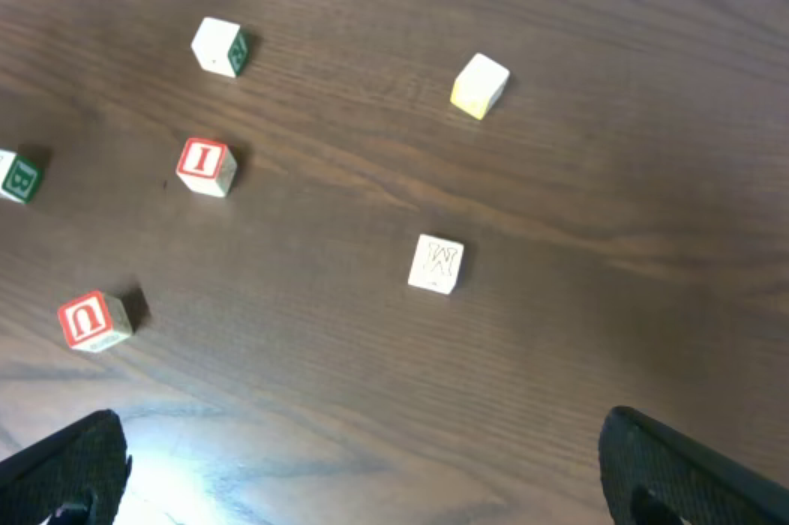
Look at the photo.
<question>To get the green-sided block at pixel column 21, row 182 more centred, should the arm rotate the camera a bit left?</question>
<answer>yes</answer>
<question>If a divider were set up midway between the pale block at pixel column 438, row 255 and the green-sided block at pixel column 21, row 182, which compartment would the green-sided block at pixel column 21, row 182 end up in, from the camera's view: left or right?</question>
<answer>left</answer>
